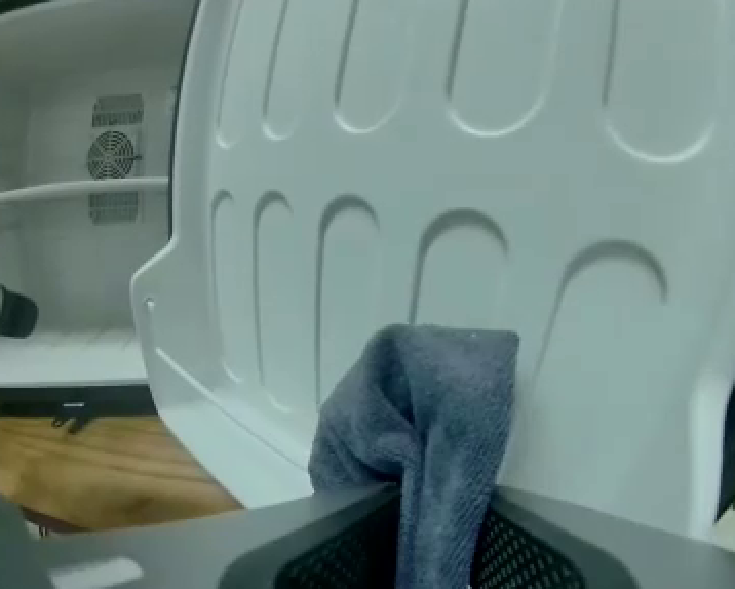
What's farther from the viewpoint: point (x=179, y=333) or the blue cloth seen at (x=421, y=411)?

point (x=179, y=333)

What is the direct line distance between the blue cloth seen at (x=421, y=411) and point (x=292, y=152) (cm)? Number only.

15.3

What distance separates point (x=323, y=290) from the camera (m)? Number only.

0.173

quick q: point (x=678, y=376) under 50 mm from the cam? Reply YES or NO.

NO.

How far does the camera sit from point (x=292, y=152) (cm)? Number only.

17.1

